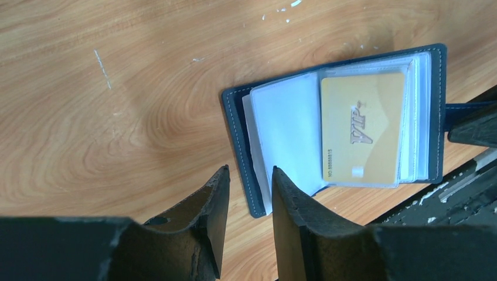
Based on the image, is the tan-gold credit card more than 3 cm across?
A: Yes
B: No
A
To get the card holder at (232, 96) over to the tan-gold credit card, would it have to go right or left in the image?
A: right
B: left
A
